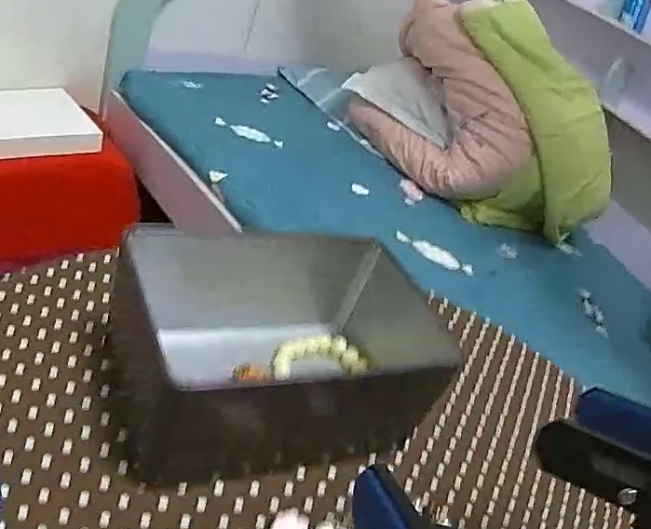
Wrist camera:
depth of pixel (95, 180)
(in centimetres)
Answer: ~117.2 centimetres
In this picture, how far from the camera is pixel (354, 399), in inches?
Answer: ~9.1 inches
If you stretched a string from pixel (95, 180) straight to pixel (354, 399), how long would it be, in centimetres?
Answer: ~109.7 centimetres
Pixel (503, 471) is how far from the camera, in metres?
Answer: ~0.305 metres
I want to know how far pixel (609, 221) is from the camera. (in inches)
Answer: ~63.7 inches
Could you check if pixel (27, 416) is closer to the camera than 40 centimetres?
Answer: Yes
